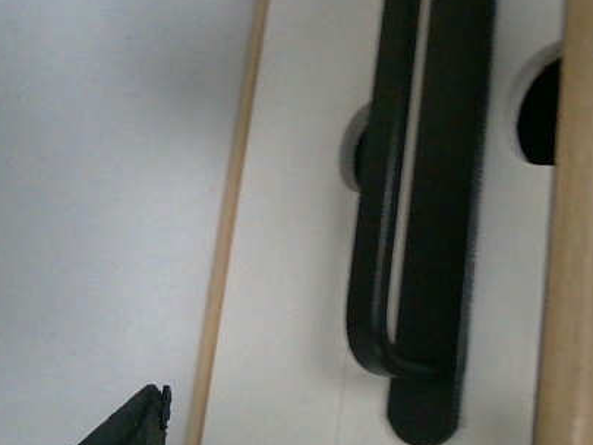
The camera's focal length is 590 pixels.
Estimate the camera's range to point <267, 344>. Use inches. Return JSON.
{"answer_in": 10.3}
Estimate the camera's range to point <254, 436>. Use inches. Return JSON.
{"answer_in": 9.9}
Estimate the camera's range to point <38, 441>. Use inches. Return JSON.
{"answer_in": 10.3}
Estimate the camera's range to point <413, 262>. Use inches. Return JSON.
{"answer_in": 6.9}
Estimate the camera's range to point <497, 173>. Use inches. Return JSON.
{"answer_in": 7.0}
